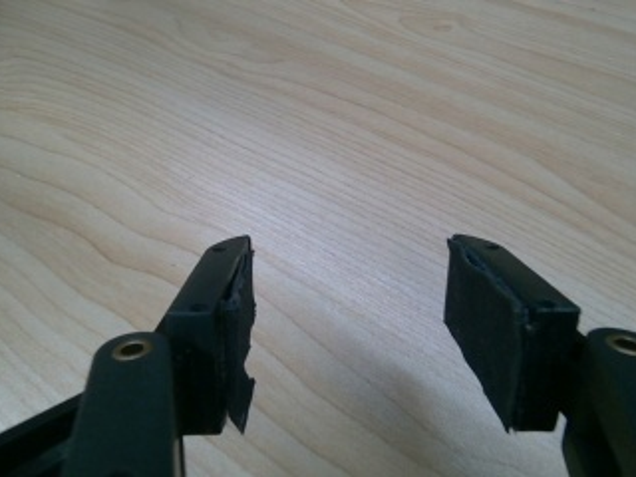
Q1. Say whether point 611,388 sits closer to the lens than point 342,424 does.
A1. yep

Q2. Say whether point 501,307 sits closer to the lens than point 221,102 does.
A2. yep

Q3. Say whether point 422,297 sits closer to the lens than point 72,159 does.
A3. yep

Q4. how far between point 501,307 and point 458,54
Tell me briefly.
A4. I'd say 17.5 cm.

Q5. Range to point 458,54? Tell me briefly.
A5. Roughly 21.4 cm from the viewpoint.

Q6. Point 611,388 and point 72,159: distance? Tell me briefly.
A6. 20.6 cm or so.

Q7. I'm wondering how far point 221,102 is from point 422,297. Tell me briefly.
A7. Looks like 13.1 cm.

